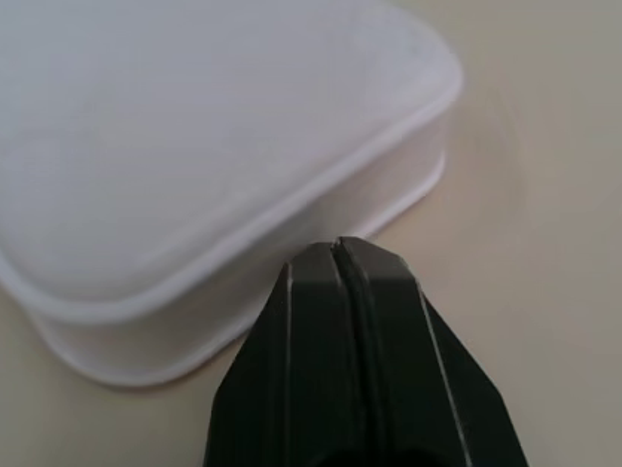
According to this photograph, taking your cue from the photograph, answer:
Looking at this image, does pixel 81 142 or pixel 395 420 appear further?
pixel 81 142

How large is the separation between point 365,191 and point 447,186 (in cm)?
3.2

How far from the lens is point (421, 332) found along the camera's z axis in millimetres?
67

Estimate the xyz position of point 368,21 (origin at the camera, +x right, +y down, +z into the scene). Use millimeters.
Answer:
(11, -40, 108)

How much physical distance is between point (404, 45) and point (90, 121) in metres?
0.055

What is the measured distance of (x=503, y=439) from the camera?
5.9 centimetres

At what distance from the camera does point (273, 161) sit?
8.6 cm

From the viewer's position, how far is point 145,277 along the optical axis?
76 millimetres

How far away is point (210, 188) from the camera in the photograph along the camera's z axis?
0.270ft

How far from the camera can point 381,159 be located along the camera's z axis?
9.2 centimetres

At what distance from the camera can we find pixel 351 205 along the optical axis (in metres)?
0.095

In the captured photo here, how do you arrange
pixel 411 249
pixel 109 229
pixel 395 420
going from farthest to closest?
pixel 411 249, pixel 109 229, pixel 395 420

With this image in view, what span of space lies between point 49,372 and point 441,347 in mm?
67

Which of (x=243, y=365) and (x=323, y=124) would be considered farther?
(x=323, y=124)

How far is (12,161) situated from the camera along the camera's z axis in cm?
8.7

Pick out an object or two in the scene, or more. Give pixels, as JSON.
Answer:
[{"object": "box", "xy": [158, 87]}]

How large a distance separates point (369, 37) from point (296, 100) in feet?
0.072

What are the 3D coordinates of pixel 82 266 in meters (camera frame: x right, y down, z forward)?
(-0.030, 0.004, 0.076)
